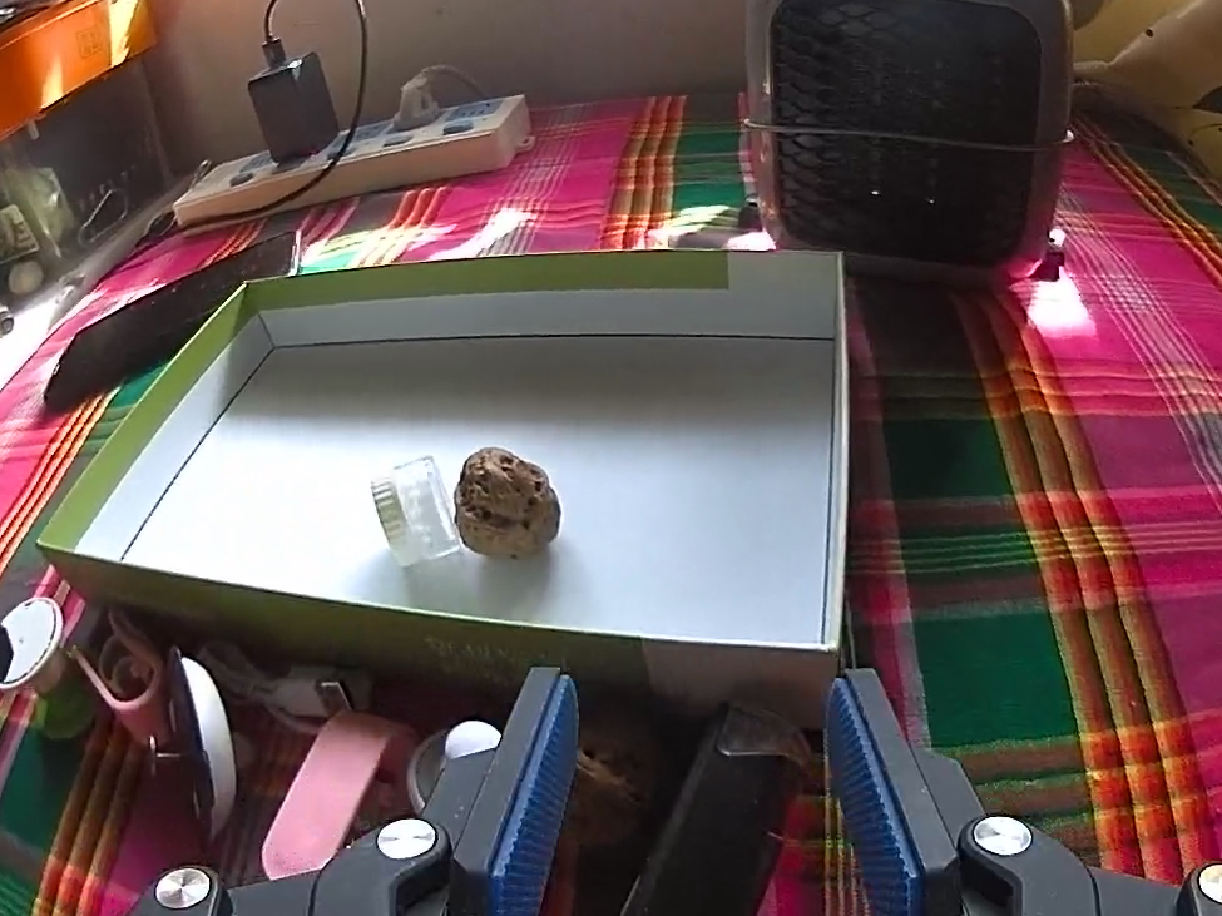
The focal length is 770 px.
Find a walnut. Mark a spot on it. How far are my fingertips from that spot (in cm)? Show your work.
Where the fingertips would meet: pixel (701, 708), depth: about 12.9 cm
Walnut: pixel (509, 511), depth: about 18.9 cm
Ahead = object depth - fingertip depth = 18.9 - 12.9 = 6.0 cm
Right of the fingertips: about -4.7 cm
Down from the fingertips: about -3.2 cm
Distance = sqrt(ahead^2 + right^2 + down^2) = sqrt(6.0^2 + (-4.7)^2 + (-3.2)^2) = 8.3 cm
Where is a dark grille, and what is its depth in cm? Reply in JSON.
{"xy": [899, 65], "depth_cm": 22.4}
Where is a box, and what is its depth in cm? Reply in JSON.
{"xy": [676, 387], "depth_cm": 25.0}
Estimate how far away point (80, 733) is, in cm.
17.3
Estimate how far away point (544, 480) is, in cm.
19.6
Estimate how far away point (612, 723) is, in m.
0.15
